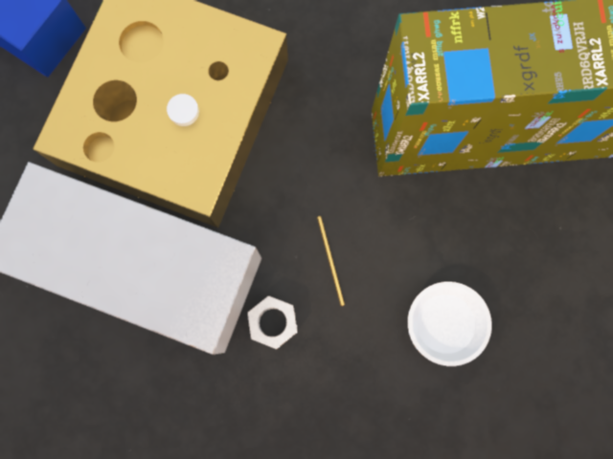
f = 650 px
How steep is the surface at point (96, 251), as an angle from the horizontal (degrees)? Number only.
0
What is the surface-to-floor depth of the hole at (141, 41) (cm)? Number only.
0.7
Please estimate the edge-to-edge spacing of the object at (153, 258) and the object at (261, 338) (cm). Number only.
0.7
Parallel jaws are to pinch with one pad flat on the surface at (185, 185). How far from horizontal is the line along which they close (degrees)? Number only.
90
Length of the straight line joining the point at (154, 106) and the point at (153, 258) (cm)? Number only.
11.0
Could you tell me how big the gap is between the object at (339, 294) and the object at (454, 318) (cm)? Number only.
4.6
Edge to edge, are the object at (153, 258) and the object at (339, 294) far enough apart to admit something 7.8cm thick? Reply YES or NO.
NO
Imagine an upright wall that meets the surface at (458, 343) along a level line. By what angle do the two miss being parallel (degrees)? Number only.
89
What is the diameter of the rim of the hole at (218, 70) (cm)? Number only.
1.5
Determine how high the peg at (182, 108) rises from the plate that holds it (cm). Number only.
0.6
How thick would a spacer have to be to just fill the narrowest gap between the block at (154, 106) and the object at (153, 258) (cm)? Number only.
1.0
